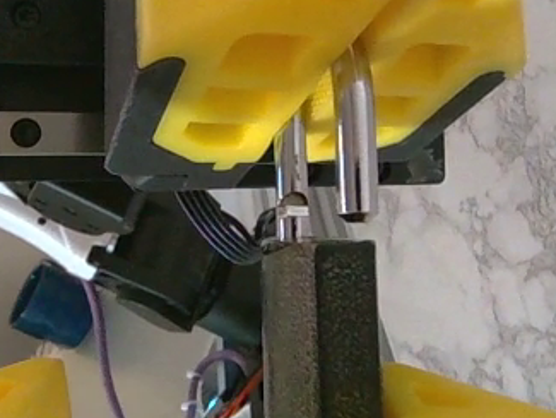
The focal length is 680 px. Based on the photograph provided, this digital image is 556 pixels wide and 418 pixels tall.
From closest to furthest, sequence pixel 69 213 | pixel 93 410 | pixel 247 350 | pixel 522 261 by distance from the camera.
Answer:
pixel 69 213, pixel 522 261, pixel 247 350, pixel 93 410

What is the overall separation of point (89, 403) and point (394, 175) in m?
0.67

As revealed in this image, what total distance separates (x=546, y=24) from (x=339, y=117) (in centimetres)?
37.9

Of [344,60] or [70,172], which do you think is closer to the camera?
[344,60]

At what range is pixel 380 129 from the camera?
0.11 meters

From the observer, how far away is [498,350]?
342 mm

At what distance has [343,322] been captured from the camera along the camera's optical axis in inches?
3.07

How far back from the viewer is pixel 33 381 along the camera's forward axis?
0.08m

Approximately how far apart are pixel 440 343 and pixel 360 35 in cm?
31.4

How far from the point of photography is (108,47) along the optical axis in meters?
0.10

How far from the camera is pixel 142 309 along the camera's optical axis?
1.401 ft

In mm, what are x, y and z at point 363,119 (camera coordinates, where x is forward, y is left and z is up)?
(82, -10, 11)

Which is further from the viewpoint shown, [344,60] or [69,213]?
[69,213]

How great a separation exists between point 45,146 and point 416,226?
1.078 ft

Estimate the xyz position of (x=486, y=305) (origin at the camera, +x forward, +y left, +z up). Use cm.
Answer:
(36.0, -10.4, -4.8)

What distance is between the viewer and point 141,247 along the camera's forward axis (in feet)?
1.35

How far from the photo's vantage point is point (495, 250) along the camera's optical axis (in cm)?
37.0

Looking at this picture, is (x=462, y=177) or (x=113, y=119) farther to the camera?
(x=462, y=177)

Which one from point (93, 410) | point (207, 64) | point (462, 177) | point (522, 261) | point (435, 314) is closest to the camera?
point (207, 64)

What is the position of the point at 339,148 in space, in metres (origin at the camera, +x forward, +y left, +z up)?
(0.084, -0.007, 0.008)

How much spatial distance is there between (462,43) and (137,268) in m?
0.35

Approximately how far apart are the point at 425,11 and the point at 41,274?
77.1 cm

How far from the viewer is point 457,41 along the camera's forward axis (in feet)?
0.28
